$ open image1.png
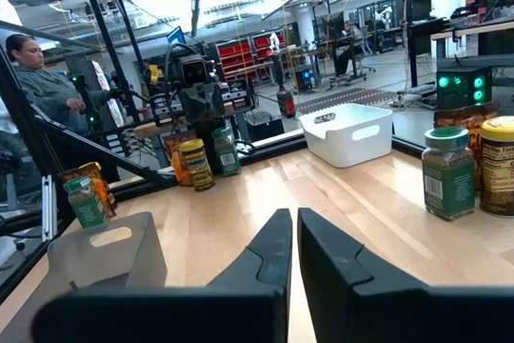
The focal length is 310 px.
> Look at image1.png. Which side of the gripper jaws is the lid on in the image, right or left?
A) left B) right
B)
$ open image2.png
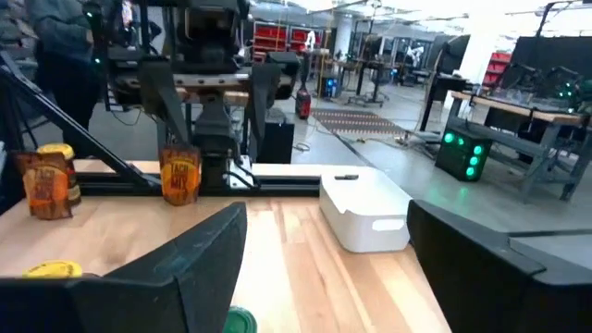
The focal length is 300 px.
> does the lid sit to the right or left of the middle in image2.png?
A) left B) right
A)
